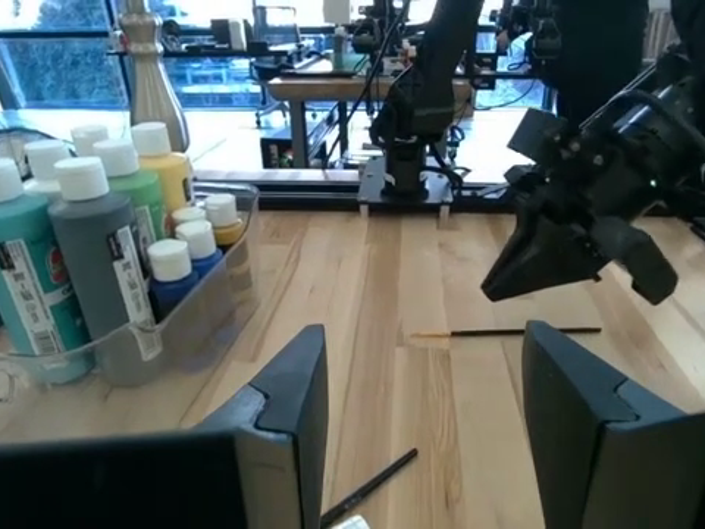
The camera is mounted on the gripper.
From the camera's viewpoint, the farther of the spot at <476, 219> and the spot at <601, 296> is the spot at <476, 219>.
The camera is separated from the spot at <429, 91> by 0.56 m.
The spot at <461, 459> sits 0.29 m from the camera.
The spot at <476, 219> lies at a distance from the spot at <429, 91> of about 0.17 m.
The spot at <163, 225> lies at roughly 0.38 m from the camera.
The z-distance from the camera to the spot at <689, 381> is 0.34 m.
